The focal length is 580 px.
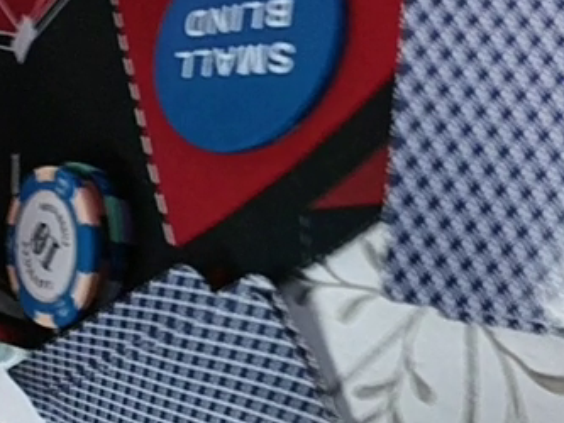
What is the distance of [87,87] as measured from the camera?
0.150m

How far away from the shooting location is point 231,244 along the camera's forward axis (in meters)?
0.119

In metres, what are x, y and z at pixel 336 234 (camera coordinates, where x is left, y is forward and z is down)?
(-0.010, 0.105, 0.004)

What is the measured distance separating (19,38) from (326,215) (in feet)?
0.431

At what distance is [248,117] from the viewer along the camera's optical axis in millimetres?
113

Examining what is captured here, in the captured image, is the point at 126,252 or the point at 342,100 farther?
the point at 126,252

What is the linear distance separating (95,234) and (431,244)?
2.90 inches

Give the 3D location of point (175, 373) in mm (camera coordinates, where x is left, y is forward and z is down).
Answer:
(23, 121, 35)

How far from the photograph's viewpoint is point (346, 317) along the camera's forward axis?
0.106 meters

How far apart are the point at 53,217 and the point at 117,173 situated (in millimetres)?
19

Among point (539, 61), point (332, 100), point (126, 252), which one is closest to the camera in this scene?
point (539, 61)

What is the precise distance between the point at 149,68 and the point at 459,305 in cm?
9.0

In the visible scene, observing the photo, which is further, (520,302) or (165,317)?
(165,317)

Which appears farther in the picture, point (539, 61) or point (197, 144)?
point (197, 144)

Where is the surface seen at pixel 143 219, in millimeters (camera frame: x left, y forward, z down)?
(33, 134, 2)

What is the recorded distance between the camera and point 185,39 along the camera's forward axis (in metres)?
0.124

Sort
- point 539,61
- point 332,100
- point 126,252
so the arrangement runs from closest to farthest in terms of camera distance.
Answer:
point 539,61 → point 332,100 → point 126,252

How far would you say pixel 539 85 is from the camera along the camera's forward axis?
86mm

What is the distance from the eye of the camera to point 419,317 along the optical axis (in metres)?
0.098

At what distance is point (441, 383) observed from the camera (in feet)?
0.312

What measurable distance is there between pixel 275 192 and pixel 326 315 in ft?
0.085

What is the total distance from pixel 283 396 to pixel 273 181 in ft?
0.138

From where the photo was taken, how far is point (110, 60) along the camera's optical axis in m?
0.145
